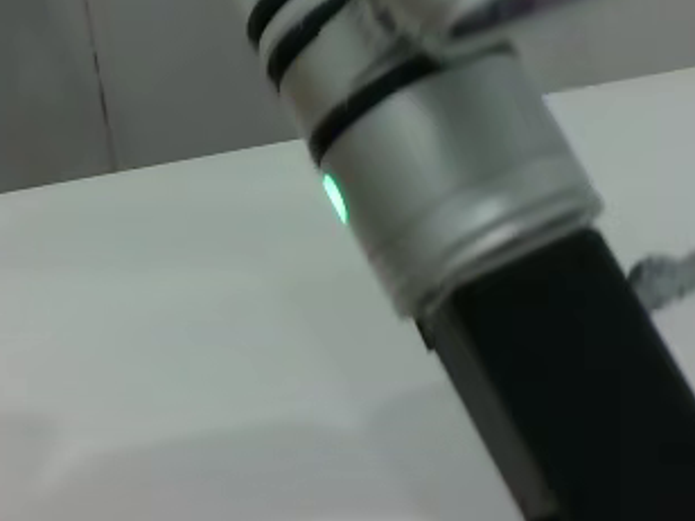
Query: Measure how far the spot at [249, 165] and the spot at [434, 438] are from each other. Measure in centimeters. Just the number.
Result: 28.1
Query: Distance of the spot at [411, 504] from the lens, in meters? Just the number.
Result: 0.490
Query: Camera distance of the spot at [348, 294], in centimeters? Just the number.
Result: 62.6
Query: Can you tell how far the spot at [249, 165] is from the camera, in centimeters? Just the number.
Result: 76.2
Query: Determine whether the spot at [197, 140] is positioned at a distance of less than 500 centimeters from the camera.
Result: yes
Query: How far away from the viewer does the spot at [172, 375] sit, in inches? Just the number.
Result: 22.6
